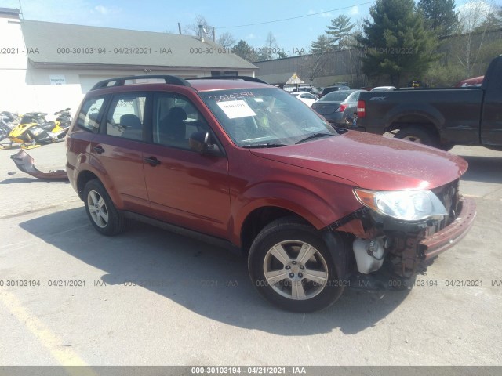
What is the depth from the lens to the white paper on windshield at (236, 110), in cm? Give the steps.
Opposite edges: (216, 103), (256, 115)
Physical span parallel to the image plane: about 40.4 cm
Span in the image = sqrt((256 - 216)^2 + (115 - 103)^2) = 42 px
Focal length: about 400 px
Depth = focal length * physical span / span in the image = 400 * 40.4 / 42 = 384.8 cm
